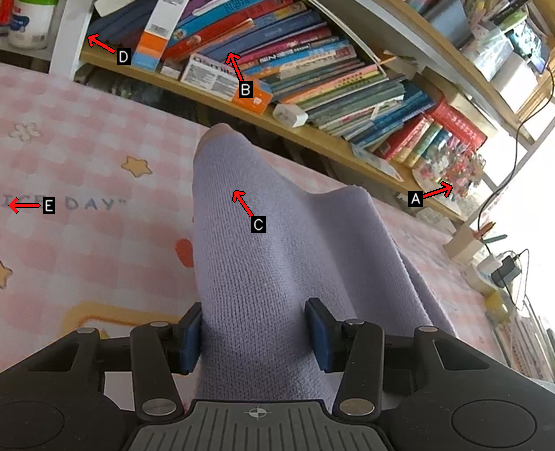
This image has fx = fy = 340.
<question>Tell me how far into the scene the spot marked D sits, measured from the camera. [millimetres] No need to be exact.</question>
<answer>422 mm.</answer>
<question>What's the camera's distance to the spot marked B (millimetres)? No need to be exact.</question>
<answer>498 mm.</answer>
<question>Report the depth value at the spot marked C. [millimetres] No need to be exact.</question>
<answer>162 mm.</answer>
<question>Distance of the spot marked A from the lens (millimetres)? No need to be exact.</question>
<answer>732 mm.</answer>
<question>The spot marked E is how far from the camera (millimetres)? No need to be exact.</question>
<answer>220 mm.</answer>
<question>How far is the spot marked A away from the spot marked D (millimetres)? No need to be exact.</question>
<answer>811 mm.</answer>
